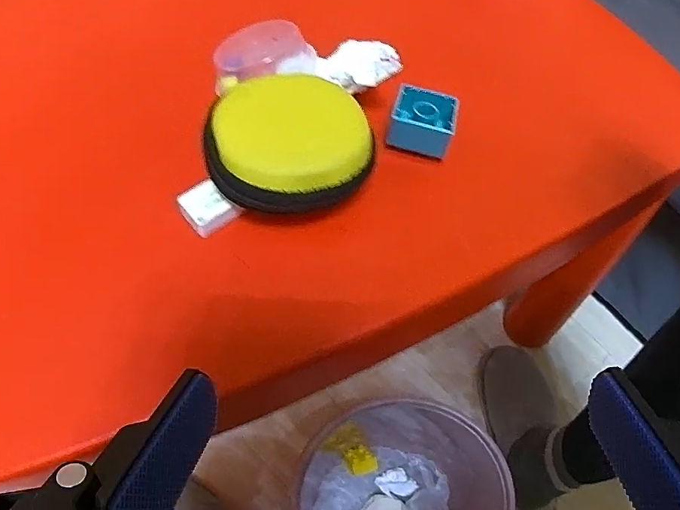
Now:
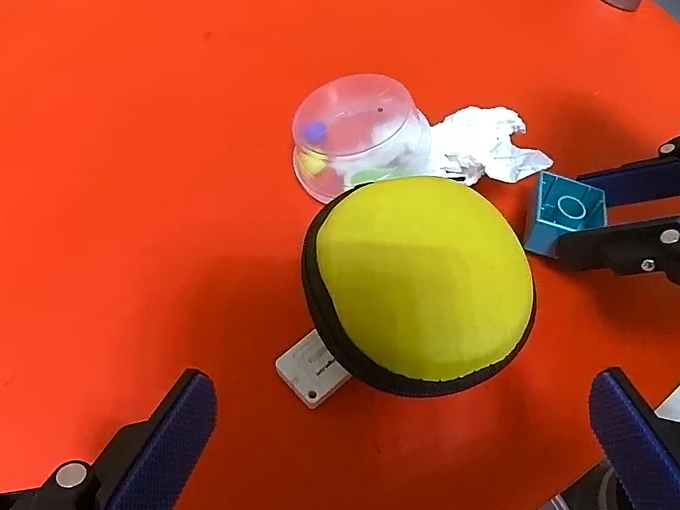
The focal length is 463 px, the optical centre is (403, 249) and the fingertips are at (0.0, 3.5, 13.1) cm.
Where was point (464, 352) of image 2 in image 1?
[307, 171]
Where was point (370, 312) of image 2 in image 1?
[242, 151]
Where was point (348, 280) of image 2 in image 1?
[229, 132]
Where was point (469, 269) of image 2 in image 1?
[318, 123]
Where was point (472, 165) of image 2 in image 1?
[346, 79]
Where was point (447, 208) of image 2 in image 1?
[305, 89]
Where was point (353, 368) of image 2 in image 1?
[227, 189]
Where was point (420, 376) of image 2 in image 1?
[272, 187]
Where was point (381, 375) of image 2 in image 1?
[245, 189]
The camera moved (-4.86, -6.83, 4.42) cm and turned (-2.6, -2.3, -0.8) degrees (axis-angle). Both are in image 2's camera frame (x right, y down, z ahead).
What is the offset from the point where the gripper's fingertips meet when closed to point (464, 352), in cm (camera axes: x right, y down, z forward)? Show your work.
Same point in image 1: (307, 171)
Lens distortion: small
With the camera's turn undone = (307, 171) rotated by (2.6, 2.3, 0.8) degrees = (327, 149)
Disparity in y = 149 − 352 = -203 px
Pixels from centre = 149 − 249 = -100 px
Depth = (focal length × move down − pixels from centre × move ahead) ÷ disparity = (463 × (-6.83) − (-100) × 4.42) ÷ (-203) = (-3162.29 − (-442)) ÷ (-203) = -2720.29 ÷ (-203) = 13.4 cm
Right of the camera = (x − centre x) × depth ÷ focal length = (464 − 403) × 13.4 ÷ 463 = 1.8 cm
Down from the camera = (y − centre y) × depth ÷ focal length = (352 − 249) × 13.4 ÷ 463 = 3.0 cm
Offset = (right, down, depth) − fingertips = (1.8, 3.0, 13.4) − (0.0, 3.5, 13.1) = (1.8, -0.5, 0.3) cm
Between the fingers? yes
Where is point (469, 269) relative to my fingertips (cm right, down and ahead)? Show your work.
Same point in image 1: (318, 123)
Lens distortion: small
With the camera's turn undone = (318, 123) rotated by (2.6, 2.3, 0.8) degrees = (338, 100)
Disparity in y = 100 − 269 = -169 px
Pixels from centre = 100 − 249 = -149 px
Depth = (focal length × move down − pixels from centre × move ahead) ÷ disparity = (463 × (-6.83) − (-149) × 4.42) ÷ (-169) = (-3162.29 − (-658.58)) ÷ (-169) = -2503.71 ÷ (-169) = 14.8 cm
Right of the camera = (x − centre x) × depth ÷ focal length = (469 − 403) × 14.8 ÷ 463 = 2.1 cm
Down from the camera = (y − centre y) × depth ÷ focal length = (269 − 249) × 14.8 ÷ 463 = 0.6 cm
Offset = (right, down, depth) − fingertips = (2.1, 0.6, 14.8) − (0.0, 3.5, 13.1) = (2.1, -2.9, 1.7) cm
Between the fingers? no
